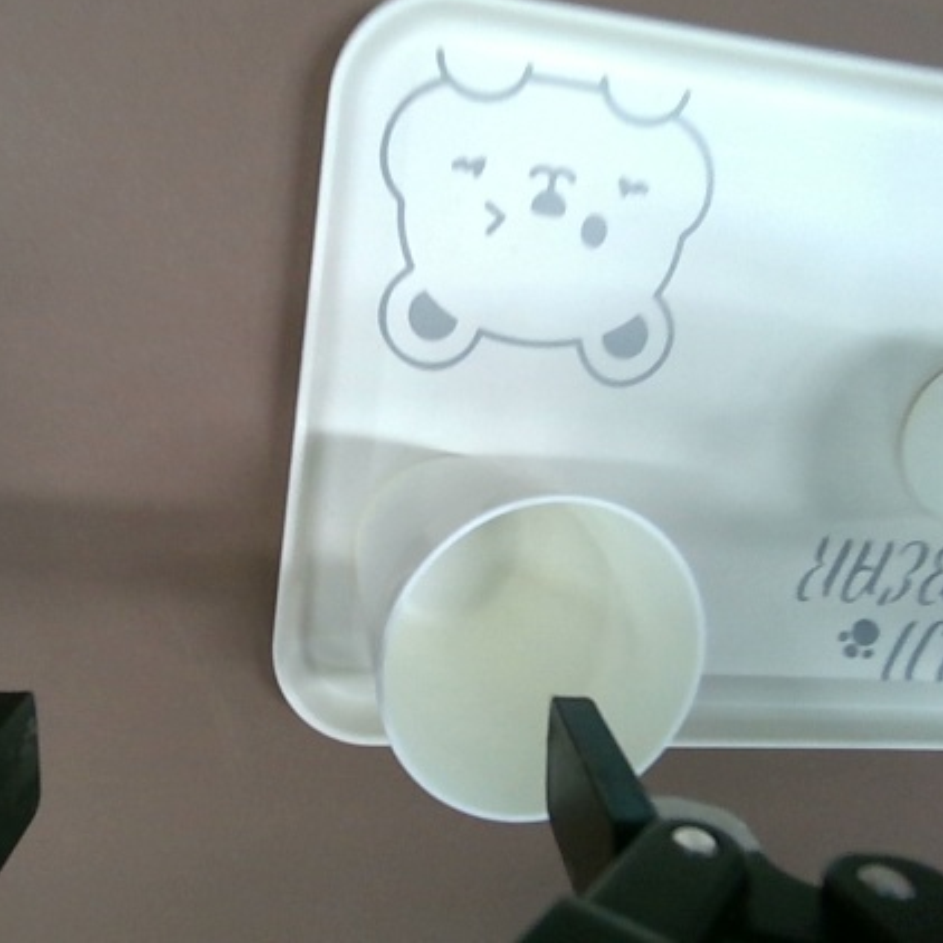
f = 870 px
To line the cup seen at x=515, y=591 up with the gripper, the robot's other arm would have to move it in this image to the left.
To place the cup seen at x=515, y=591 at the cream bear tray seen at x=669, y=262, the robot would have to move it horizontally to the right in the image.
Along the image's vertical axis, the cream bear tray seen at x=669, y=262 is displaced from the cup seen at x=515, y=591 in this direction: up.
